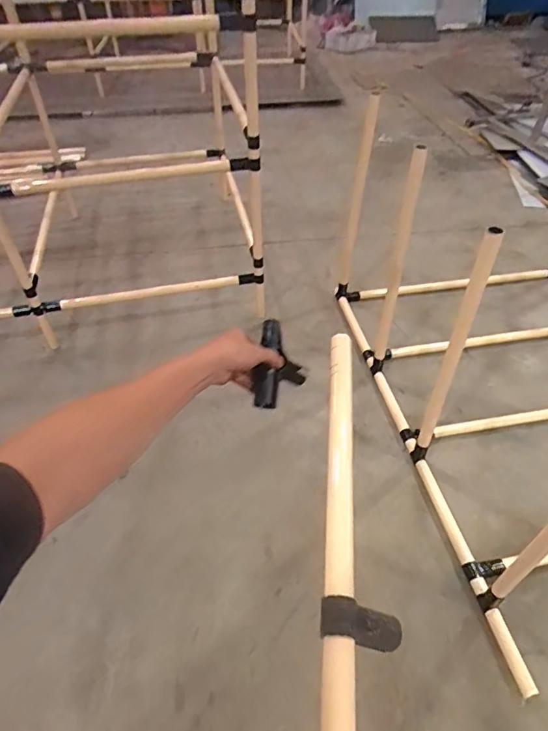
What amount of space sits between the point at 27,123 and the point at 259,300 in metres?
1.61

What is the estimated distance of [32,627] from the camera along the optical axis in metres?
0.89

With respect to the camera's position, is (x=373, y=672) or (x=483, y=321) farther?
(x=483, y=321)

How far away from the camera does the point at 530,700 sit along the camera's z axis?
828 millimetres

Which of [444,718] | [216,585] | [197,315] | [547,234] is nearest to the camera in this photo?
[444,718]

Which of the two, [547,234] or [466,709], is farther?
[547,234]

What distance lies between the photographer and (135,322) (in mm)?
1567

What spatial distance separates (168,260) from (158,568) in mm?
1136

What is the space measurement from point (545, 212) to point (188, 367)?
209.1cm

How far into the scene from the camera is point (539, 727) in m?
0.80

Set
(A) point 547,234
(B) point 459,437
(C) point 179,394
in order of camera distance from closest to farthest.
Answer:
(C) point 179,394, (B) point 459,437, (A) point 547,234

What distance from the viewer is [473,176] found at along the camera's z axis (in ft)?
7.20

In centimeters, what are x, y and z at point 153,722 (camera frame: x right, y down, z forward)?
(-20.3, 60.3, 80.5)

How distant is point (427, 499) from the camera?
1091 millimetres

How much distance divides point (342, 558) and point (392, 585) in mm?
614

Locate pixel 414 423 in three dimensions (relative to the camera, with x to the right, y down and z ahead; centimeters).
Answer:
(36.1, 14.9, 122.1)

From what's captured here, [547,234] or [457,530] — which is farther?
[547,234]

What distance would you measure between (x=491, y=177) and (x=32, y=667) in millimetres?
2372

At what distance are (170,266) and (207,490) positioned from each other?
2.997 ft

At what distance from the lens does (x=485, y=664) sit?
34.31 inches

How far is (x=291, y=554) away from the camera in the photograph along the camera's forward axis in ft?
3.31

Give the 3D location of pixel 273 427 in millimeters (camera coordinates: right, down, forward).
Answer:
(-1, 163, 1252)

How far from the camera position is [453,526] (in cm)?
104.4
